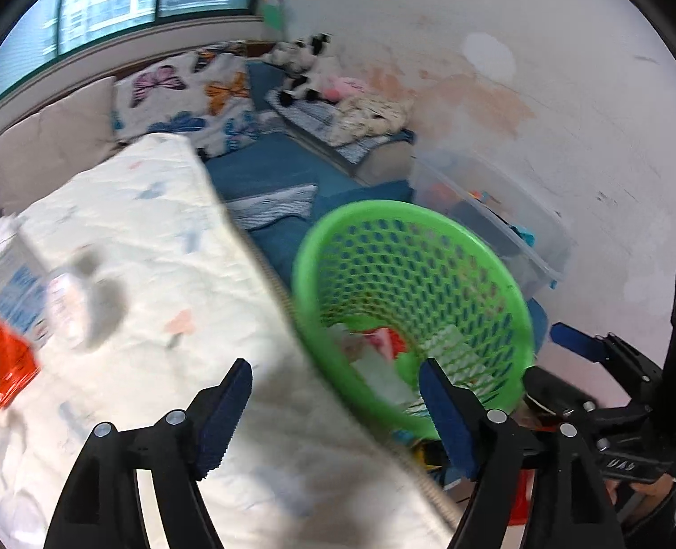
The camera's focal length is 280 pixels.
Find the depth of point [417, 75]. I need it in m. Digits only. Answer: 0.756
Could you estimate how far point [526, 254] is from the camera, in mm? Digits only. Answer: 451
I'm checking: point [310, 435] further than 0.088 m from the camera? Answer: yes
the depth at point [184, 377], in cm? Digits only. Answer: 15.9
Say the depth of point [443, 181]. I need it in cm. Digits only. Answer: 54.2
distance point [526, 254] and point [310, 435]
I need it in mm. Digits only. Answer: 511
